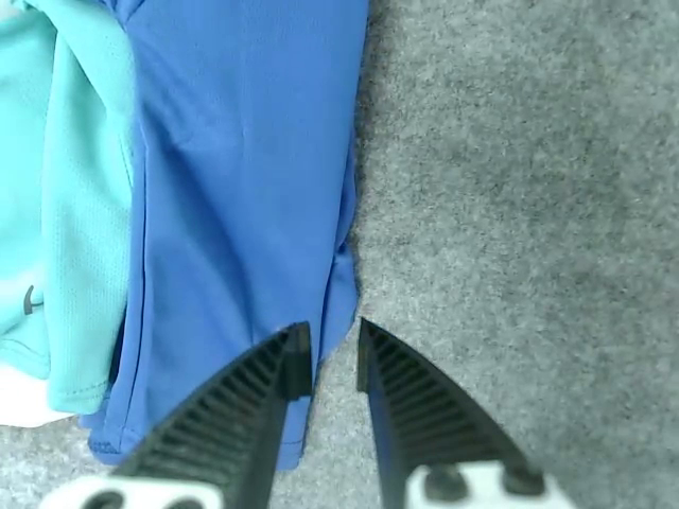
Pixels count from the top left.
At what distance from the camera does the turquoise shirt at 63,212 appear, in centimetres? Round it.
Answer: About 17 centimetres
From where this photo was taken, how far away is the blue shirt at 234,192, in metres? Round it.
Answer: About 0.18 metres
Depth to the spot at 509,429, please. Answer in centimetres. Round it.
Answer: About 25 centimetres
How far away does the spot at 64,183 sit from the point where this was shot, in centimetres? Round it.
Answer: About 16 centimetres
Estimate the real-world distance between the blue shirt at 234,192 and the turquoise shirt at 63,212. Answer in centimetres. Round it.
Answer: About 6 centimetres
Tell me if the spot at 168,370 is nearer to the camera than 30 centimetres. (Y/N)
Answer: Y
